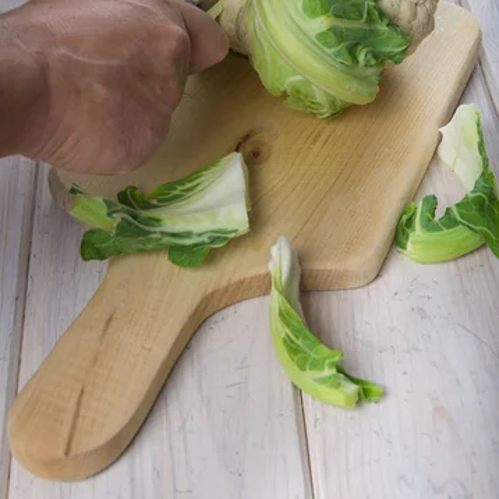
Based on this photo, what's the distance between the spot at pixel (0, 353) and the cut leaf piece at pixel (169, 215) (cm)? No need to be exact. 13 cm
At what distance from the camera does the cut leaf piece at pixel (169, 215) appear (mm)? 982 mm
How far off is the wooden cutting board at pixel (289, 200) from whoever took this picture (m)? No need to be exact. 1.01 m
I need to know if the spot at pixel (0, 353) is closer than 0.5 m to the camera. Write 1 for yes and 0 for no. 0
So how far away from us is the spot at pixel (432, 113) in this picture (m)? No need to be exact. 1.06 m
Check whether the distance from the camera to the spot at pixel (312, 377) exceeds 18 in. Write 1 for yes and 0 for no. 1
